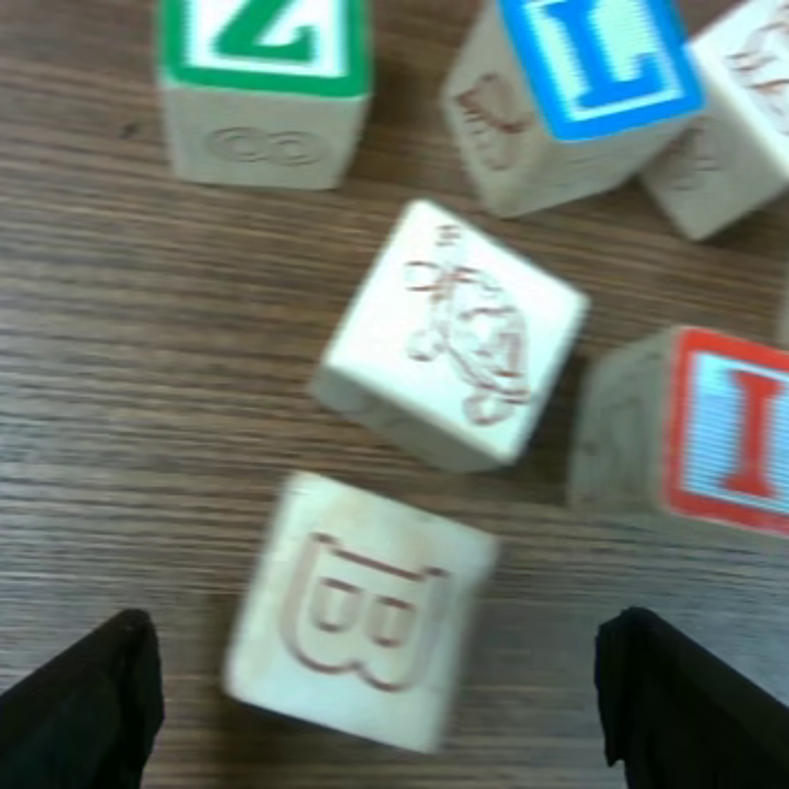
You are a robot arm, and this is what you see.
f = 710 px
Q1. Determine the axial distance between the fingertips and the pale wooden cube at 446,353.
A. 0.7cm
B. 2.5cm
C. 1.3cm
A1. B

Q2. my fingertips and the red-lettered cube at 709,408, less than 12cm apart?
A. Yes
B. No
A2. A

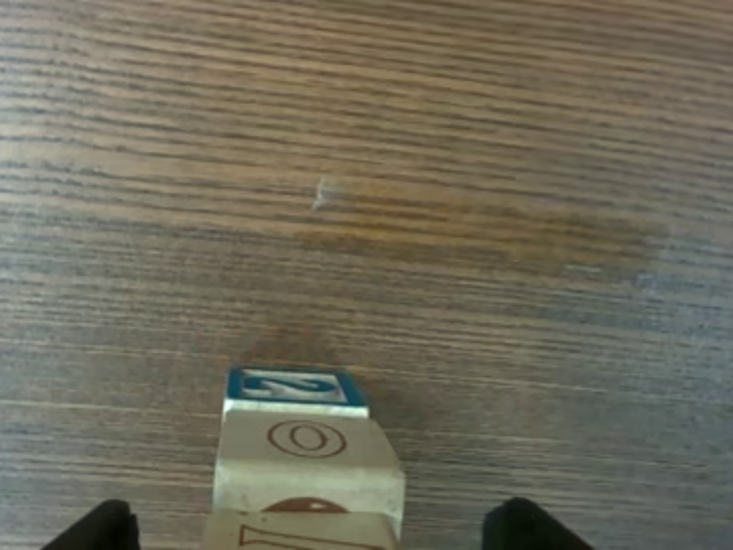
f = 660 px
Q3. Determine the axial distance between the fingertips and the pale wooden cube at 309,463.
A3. 1.2cm.

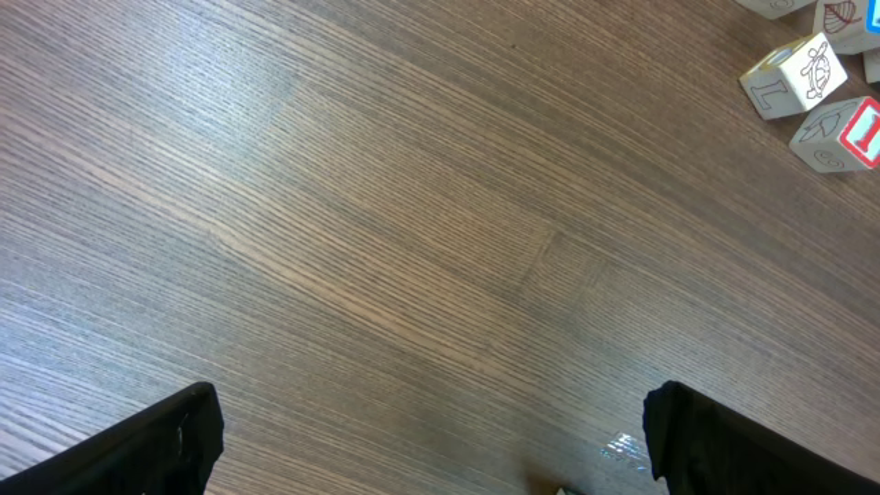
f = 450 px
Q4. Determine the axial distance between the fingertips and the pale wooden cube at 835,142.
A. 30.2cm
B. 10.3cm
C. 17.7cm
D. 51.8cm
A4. C

